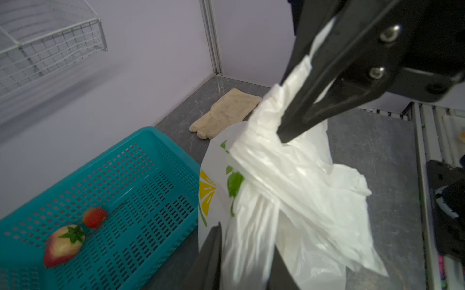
If a second camera were placed far out along the first camera's view direction, facing back at it, which object would it see as closer, the beige glove or the little red strawberry at <94, 217>? Answer: The beige glove
If a flashlight at the beige glove were aimed straight at the little red strawberry at <94, 217>, which way across the photo would its beam point, left or right? Answer: Left
If someone denied that the beige glove is nearer the camera than the little red strawberry at <94, 217>, would they be right or wrong? Answer: Right
Would a robot be mistaken if it reported that the little red strawberry at <94, 217> appears right of the beige glove in the camera image? Answer: Yes
